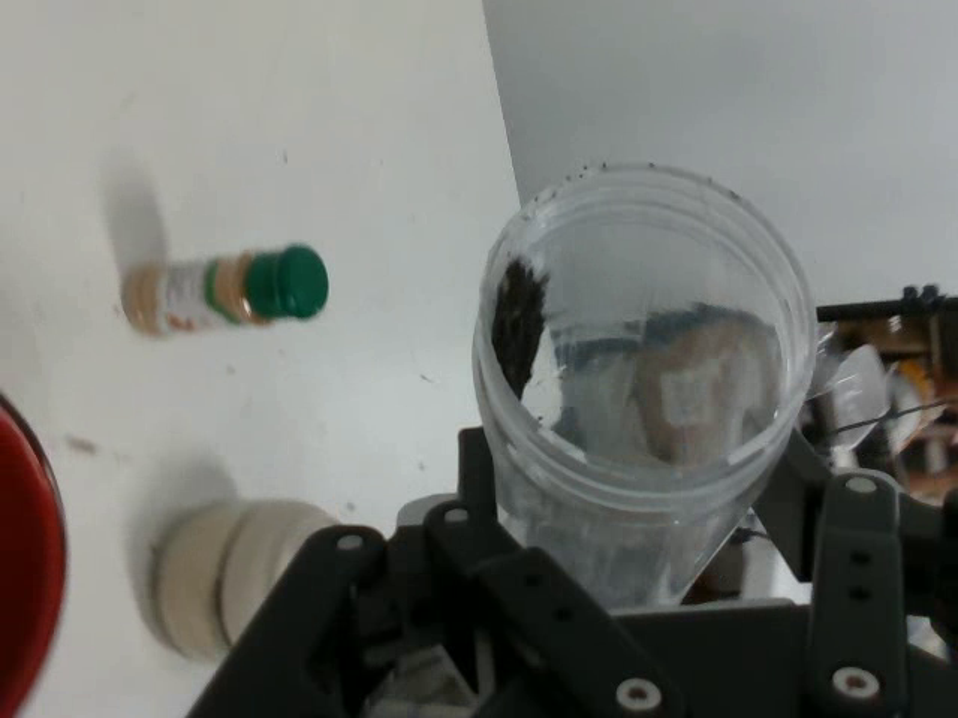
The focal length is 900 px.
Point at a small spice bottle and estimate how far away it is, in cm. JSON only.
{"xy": [261, 287], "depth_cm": 41.8}
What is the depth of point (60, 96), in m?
0.43
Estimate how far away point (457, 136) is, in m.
0.80
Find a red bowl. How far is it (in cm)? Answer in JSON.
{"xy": [32, 516], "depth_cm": 34.3}
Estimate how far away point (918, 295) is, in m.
0.91
